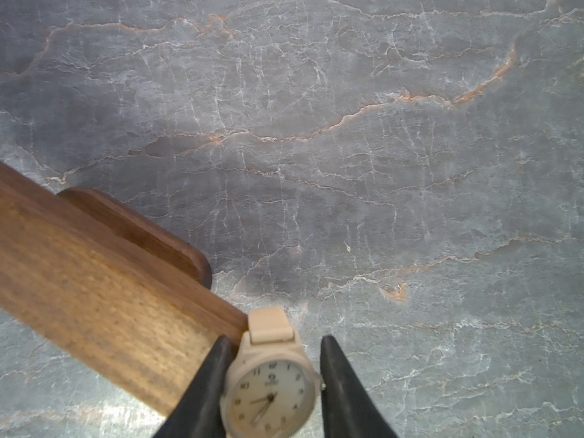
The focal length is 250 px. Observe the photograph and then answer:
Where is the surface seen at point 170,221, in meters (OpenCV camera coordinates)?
(-0.094, 0.001, 0.183)

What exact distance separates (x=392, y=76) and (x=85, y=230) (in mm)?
236

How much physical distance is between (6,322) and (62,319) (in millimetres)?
145

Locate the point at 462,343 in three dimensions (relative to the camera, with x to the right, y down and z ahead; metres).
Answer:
(0.126, 0.086, 0.196)

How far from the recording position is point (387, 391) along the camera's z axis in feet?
0.61

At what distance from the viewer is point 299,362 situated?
73 mm

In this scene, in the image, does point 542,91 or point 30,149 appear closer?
point 30,149

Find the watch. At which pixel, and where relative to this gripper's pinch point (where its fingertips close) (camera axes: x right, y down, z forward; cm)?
[270,394], offset (0.1, 0.0, -2.3)

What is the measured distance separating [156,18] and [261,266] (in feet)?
0.71

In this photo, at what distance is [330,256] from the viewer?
0.631ft

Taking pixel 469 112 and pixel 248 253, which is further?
pixel 469 112

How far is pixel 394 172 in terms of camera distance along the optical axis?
8.02 inches

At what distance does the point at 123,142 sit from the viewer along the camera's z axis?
18.5cm

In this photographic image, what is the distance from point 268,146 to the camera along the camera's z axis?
0.20 metres

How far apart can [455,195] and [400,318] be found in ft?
0.33

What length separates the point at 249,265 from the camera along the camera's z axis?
0.19m

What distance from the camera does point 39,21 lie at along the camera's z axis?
0.19 meters
